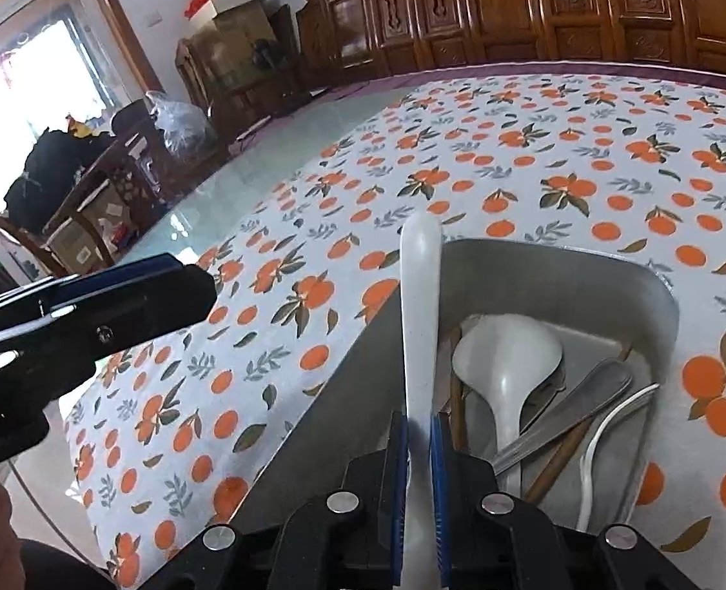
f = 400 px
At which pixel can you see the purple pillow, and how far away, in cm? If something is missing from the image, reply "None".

None

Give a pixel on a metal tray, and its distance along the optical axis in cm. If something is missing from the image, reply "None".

column 657, row 293, 13 cm

